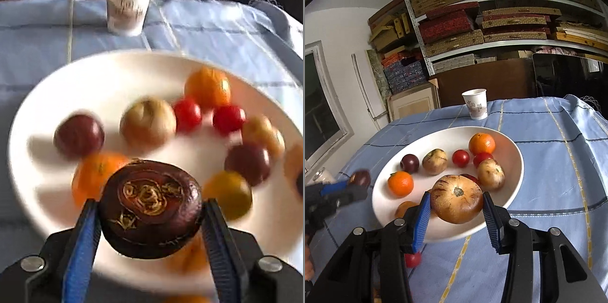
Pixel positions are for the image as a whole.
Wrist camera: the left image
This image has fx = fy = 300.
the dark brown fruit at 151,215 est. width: 0.040 meters
